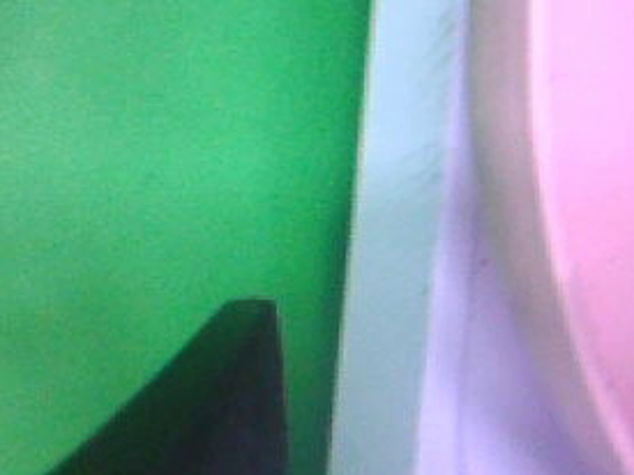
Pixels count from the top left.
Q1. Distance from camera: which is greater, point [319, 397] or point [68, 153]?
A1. point [319, 397]

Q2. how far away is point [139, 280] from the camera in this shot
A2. about 8.3 inches

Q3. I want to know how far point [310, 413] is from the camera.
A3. about 9.2 inches

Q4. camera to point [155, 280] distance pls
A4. about 8.3 inches

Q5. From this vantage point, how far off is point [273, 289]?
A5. about 8.9 inches

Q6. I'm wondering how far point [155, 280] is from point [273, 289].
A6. about 1.0 inches

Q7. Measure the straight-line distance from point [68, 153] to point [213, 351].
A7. about 4.0 inches

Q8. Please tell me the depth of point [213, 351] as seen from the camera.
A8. about 4.2 inches

